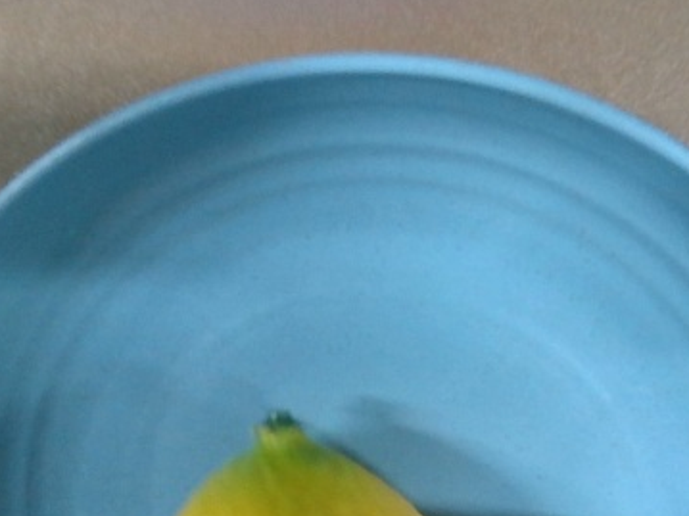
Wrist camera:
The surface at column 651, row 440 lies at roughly 13.7 cm from the camera.
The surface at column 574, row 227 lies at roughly 13.1 cm from the camera.
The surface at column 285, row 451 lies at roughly 13.1 cm from the camera.
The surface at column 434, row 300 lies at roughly 14.1 cm from the camera.
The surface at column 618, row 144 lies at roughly 11.8 cm from the camera.
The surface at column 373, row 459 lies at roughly 14.8 cm from the camera.
